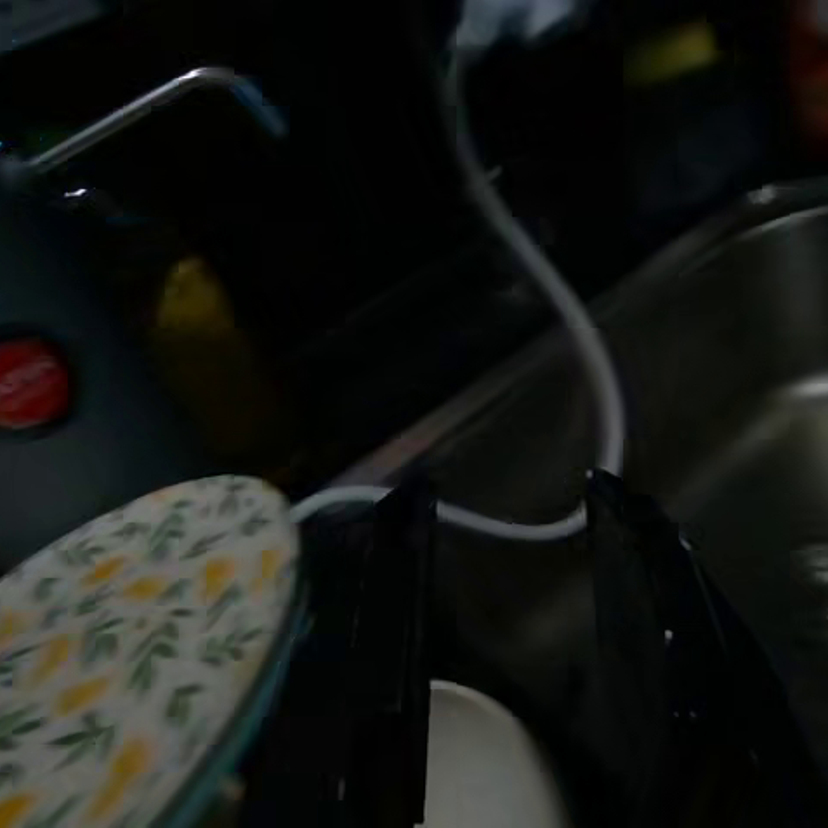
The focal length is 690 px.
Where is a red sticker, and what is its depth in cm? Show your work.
Location: (18, 381)
Edge pixels: (7, 340), (25, 427)
Apparent size = √((25 − 7)² + (427 − 340)²) = 89 px
Actual size ≈ 3.7 cm
Depth = focal length × actual size ÷ apparent size = 690 × 3.7 ÷ 89 = 28.7 cm
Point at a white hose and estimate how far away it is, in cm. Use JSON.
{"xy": [585, 337], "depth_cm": 55.8}
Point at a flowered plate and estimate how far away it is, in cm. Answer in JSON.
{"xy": [80, 696], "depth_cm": 21.0}
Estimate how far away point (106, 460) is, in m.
0.315
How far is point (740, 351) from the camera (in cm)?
64.4
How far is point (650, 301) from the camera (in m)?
0.585
